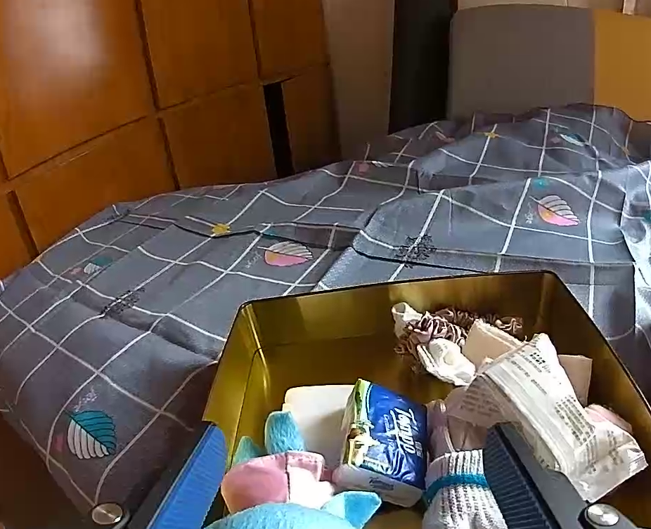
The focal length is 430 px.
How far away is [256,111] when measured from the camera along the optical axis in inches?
46.29

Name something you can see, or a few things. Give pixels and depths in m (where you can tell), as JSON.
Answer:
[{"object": "scrunchie", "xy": [453, 324]}, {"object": "blue band", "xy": [459, 482]}, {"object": "white printed packet", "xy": [552, 416], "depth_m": 0.195}, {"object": "wooden wardrobe", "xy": [10, 64]}, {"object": "gold tin", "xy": [286, 338], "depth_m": 0.381}, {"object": "Tempo tissue pack", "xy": [387, 439], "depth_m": 0.235}]

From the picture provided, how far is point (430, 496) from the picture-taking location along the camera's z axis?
200mm

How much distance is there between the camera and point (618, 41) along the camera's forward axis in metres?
0.76

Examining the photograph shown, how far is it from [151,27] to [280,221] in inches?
23.92

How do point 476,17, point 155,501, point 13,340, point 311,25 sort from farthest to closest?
point 311,25 → point 476,17 → point 13,340 → point 155,501

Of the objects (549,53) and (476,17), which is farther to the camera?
(476,17)

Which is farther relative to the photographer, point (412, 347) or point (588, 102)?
point (588, 102)

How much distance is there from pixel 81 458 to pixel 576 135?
926 mm

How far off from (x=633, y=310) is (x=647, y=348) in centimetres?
3.8

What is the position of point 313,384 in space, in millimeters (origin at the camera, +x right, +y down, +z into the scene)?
(-10, 97, 341)

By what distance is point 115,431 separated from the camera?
1.047 feet

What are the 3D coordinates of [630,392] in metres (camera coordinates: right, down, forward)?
(0.195, 0.078, 0.218)

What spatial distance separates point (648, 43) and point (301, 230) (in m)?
0.94

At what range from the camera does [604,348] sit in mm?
254

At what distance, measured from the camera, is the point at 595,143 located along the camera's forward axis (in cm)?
75.1

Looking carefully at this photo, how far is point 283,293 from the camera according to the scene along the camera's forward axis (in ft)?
1.55

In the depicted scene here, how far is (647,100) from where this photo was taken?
751mm
